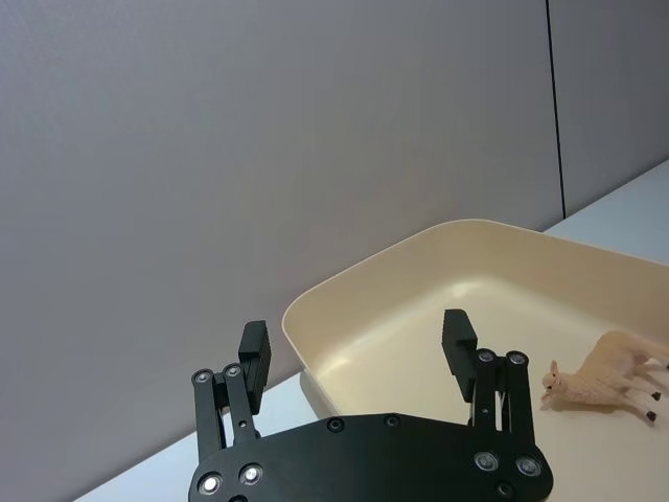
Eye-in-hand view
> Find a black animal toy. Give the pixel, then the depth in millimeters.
not in frame
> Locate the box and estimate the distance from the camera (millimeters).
(345, 315), 420 mm
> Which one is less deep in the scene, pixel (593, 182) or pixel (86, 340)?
pixel (86, 340)
